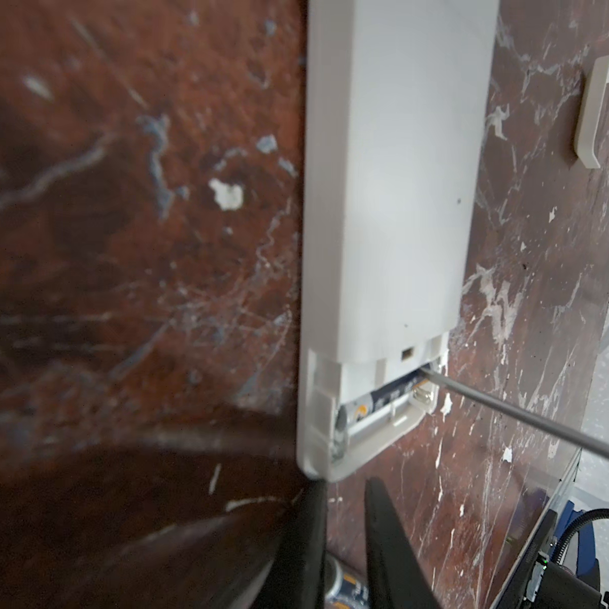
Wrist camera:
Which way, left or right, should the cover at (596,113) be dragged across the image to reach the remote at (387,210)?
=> Left.
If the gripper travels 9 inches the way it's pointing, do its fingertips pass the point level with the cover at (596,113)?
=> Yep.
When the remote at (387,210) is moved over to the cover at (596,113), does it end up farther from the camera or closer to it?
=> Farther.
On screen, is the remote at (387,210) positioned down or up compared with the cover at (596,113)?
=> Down.
